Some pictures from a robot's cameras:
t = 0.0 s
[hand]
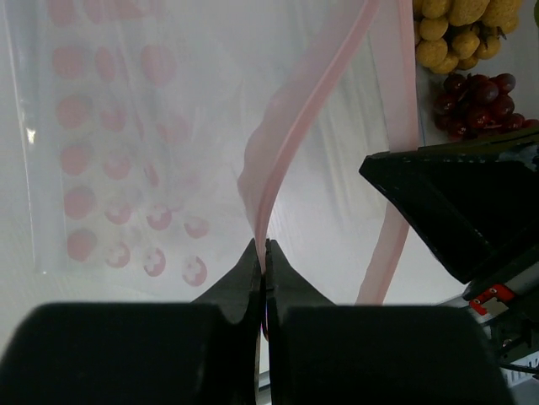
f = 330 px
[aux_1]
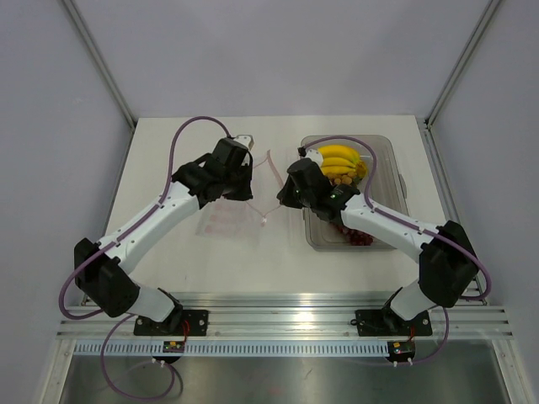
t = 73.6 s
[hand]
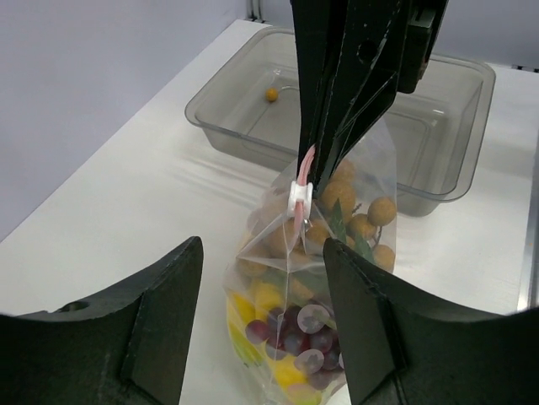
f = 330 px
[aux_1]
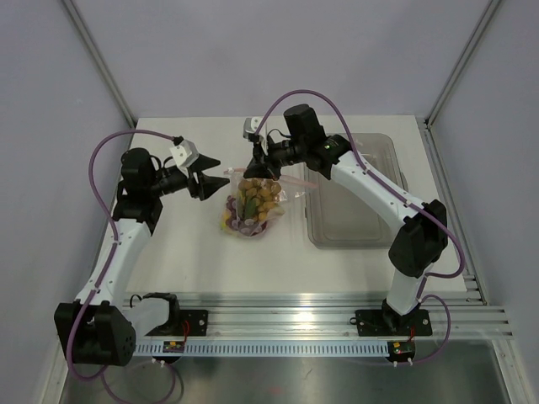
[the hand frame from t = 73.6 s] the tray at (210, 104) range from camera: 55.2 centimeters
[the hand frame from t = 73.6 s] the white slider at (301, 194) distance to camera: 16.7 centimeters
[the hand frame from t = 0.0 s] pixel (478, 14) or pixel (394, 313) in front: pixel (394, 313)
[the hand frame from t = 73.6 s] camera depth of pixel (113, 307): 7.2 centimeters
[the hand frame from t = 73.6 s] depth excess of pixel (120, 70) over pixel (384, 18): 46.9 centimeters
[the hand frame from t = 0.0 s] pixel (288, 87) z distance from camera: 31.8 centimeters
